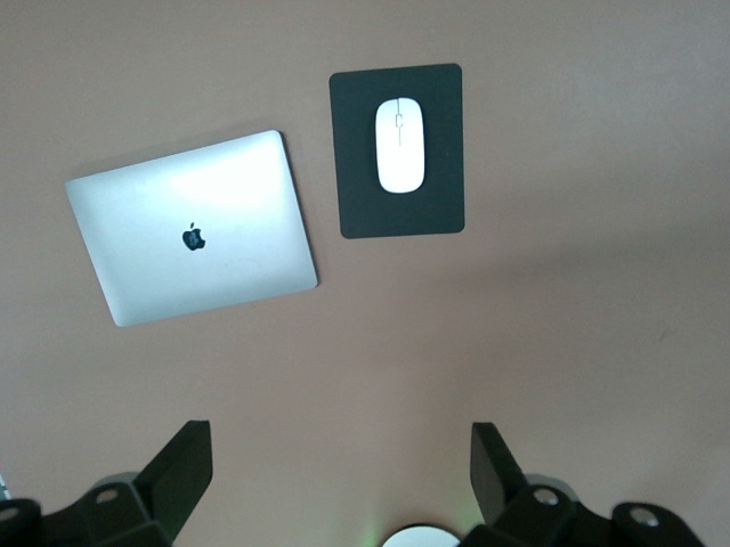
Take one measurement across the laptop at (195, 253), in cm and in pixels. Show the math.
Actual span ≈ 21.4 cm
Endpoints: (171, 155), (210, 309)
Span in pixels = √((210 − 171)² + (309 − 155)²) = 159 px
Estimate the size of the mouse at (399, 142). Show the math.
Actual span ≈ 11.4 cm
Endpoints: (398, 98), (401, 193)
Span in pixels = √((401 − 398)² + (193 − 98)²) = 95 px
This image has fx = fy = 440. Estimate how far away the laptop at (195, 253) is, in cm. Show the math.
Distance from the camera = focal length × actual span / span in pixels = 440 × 21.4 / 159 = 59.2 cm
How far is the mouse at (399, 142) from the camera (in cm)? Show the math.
Distance from the camera = focal length × actual span / span in pixels = 440 × 11.4 / 95 = 52.8 cm
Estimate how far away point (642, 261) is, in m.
0.58
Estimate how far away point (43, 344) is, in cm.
65.5
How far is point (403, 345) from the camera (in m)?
0.63
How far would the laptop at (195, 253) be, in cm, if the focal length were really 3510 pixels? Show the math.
Distance from the camera = focal length × actual span / span in pixels = 3510 × 21.4 / 159 = 472.4 cm
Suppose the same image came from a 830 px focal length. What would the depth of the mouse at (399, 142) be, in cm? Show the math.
Distance from the camera = focal length × actual span / span in pixels = 830 × 11.4 / 95 = 99.6 cm
